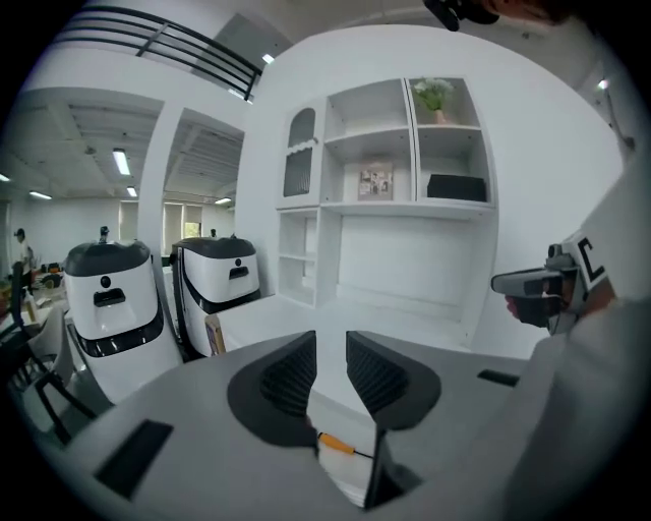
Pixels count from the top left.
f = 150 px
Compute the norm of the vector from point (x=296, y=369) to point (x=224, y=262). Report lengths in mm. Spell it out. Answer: one thousand nine millimetres
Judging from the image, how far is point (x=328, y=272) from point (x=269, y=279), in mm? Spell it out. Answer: six hundred sixty-eight millimetres
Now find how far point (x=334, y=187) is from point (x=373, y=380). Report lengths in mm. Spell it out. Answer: eight hundred ten millimetres
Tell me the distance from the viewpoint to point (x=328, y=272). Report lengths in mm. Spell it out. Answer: eight hundred one millimetres
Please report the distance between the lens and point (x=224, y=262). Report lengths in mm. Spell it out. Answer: eight hundred sixty-four millimetres
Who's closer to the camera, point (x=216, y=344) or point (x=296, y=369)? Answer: point (x=296, y=369)
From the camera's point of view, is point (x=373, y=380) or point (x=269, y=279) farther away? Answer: point (x=269, y=279)
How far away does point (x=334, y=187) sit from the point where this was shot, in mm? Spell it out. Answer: seven hundred fifty-four millimetres
